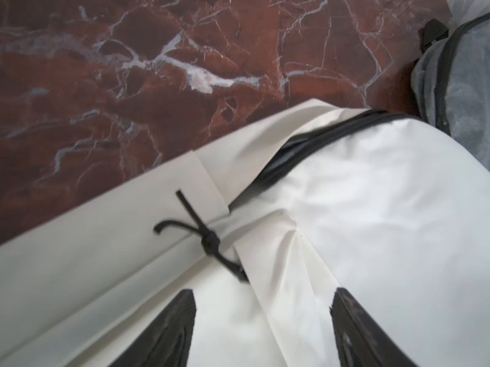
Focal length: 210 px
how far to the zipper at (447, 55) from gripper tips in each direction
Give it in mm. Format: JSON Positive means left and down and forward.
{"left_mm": -202, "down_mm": -103, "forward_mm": 198}
